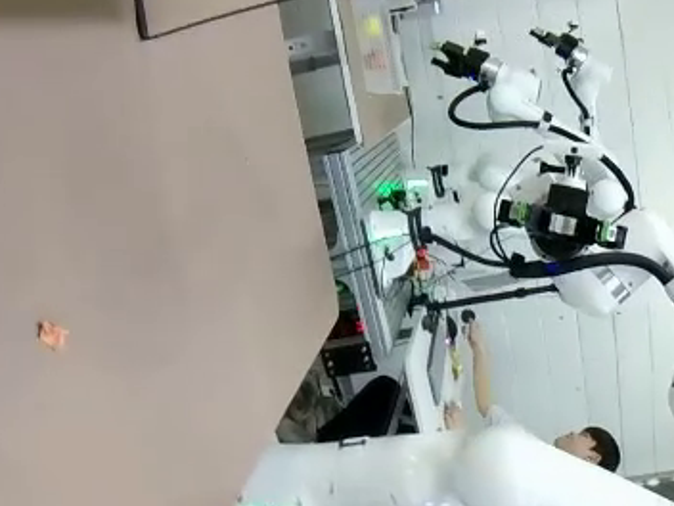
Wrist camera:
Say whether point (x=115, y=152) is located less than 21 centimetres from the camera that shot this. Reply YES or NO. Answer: NO.
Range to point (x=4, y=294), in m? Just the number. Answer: 0.363
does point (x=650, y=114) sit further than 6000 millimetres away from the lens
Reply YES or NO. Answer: NO.
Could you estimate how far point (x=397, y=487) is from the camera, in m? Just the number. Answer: 0.847
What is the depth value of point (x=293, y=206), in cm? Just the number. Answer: 94.1
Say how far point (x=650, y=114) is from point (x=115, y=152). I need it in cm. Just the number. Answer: 275.1
